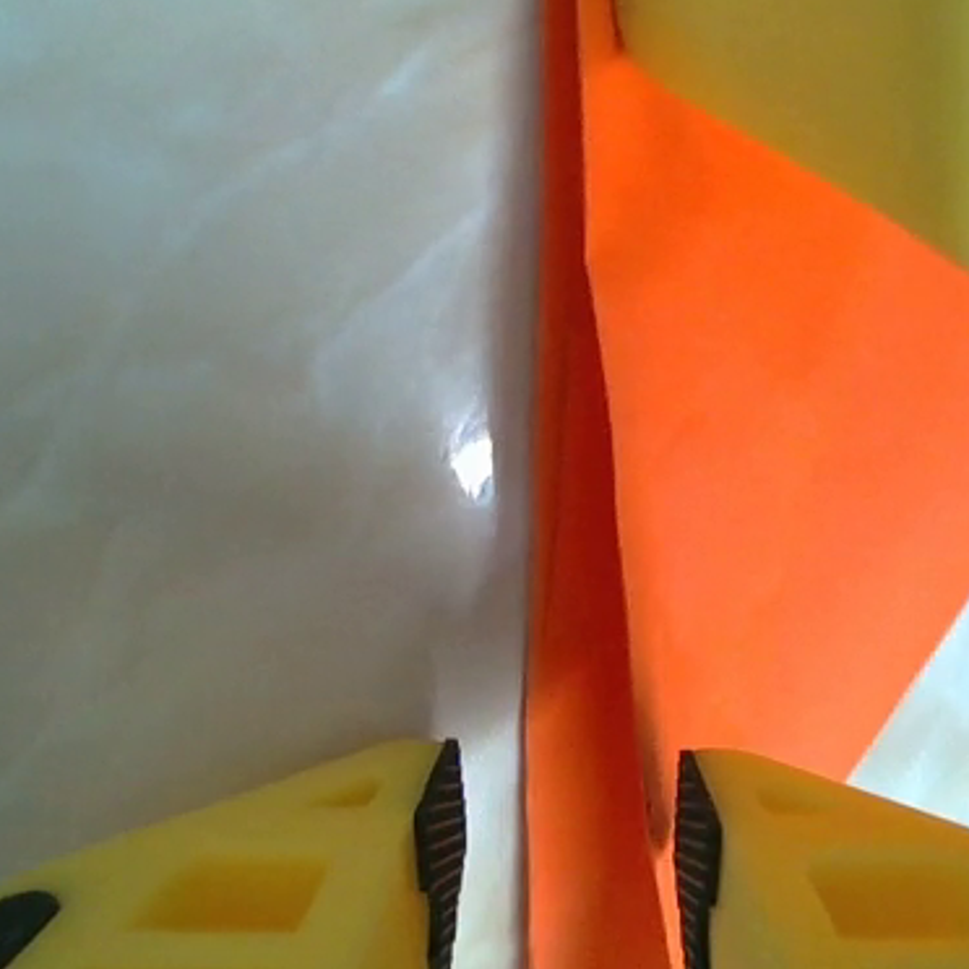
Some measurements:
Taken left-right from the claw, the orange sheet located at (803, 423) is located 2.5cm to the right.
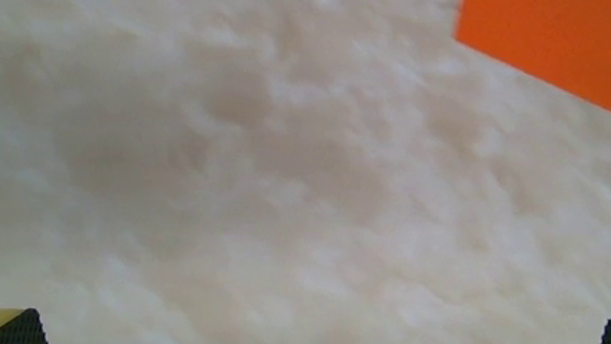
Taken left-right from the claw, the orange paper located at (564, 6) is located 18.8cm to the right.
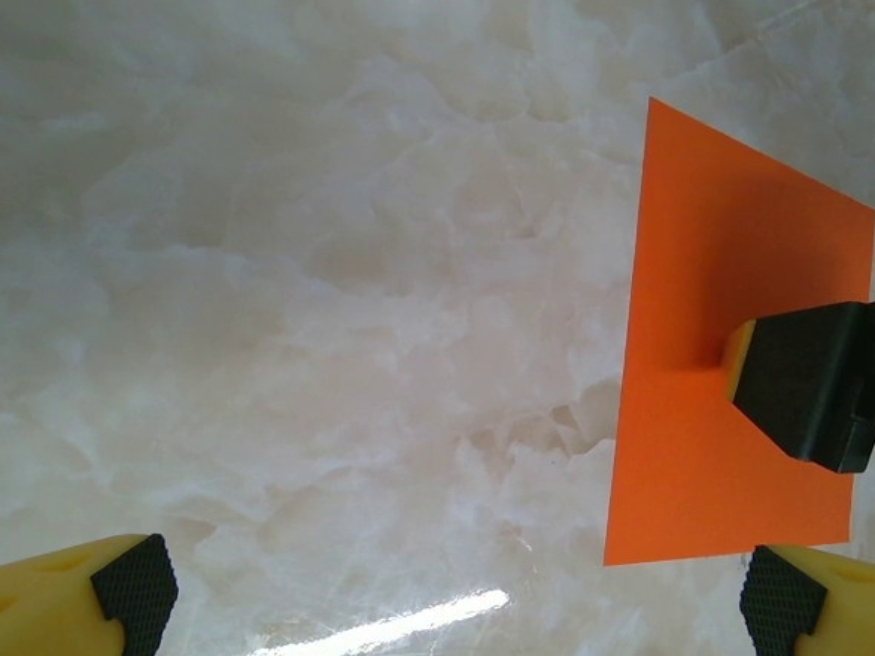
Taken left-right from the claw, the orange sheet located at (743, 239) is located 13.6cm to the right.
